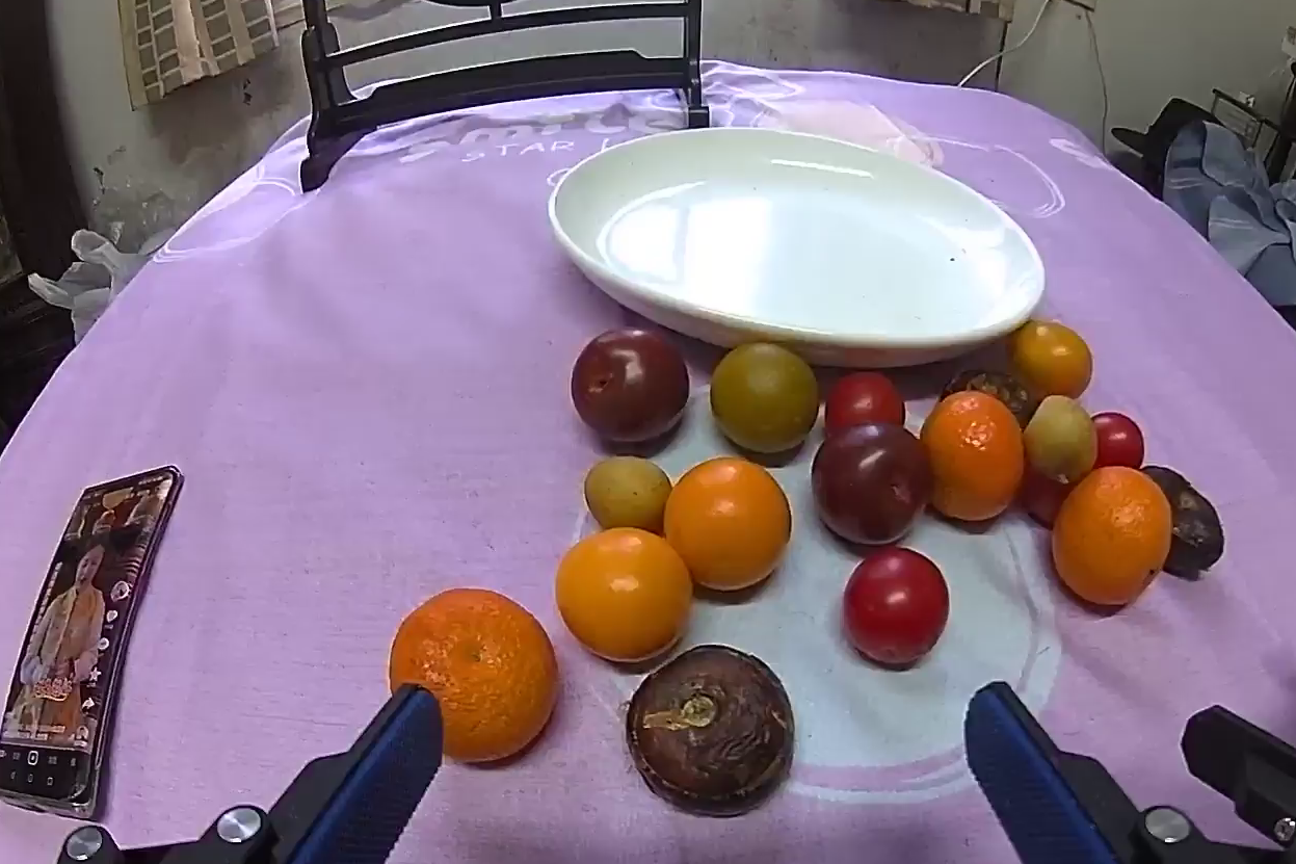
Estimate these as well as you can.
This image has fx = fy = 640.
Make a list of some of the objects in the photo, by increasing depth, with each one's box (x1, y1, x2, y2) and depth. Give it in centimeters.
brown water chestnut: [627, 645, 794, 816], 14.3 cm
yellow cherry tomato: [555, 527, 692, 662], 16.1 cm
red cherry tomato: [843, 547, 949, 665], 16.4 cm
yellow cherry tomato: [664, 456, 791, 591], 17.3 cm
small green-yellow fruit: [1024, 395, 1097, 485], 17.9 cm
brown water chestnut: [1142, 466, 1224, 579], 18.4 cm
small green-yellow fruit: [584, 456, 671, 533], 19.2 cm
red cherry tomato: [1019, 470, 1074, 528], 20.2 cm
red cherry tomato: [1092, 412, 1145, 470], 20.9 cm
red cherry tomato: [824, 372, 905, 435], 21.7 cm
brown water chestnut: [940, 369, 1039, 426], 22.8 cm
white oval plate: [549, 127, 1044, 367], 32.1 cm

